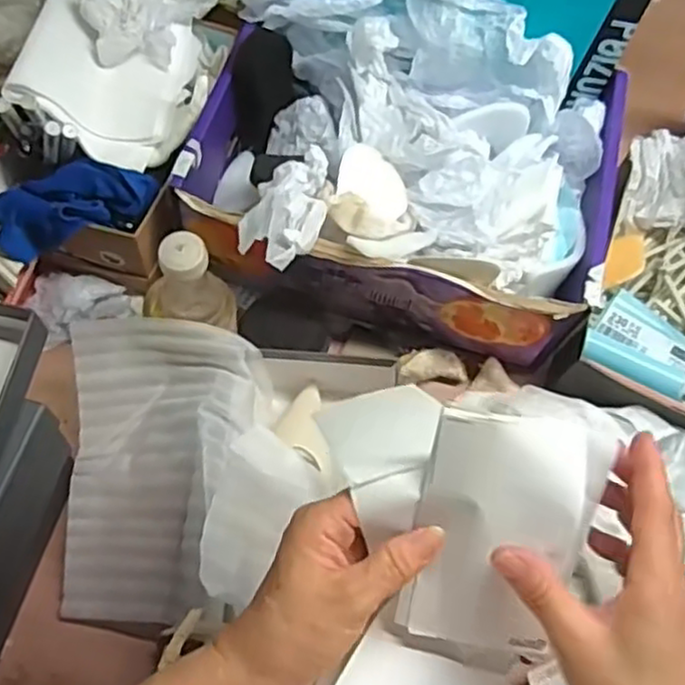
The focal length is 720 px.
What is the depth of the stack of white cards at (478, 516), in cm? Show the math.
Opposite edges: (526, 417), (471, 650)
Real size ≈ 12.2 cm
Size in the image = sqrt((526 - 471)^2 + (650 - 417)^2) = 239 px
Depth = focal length * real size / size in the image = 720 * 12.2 / 239 = 36.8 cm
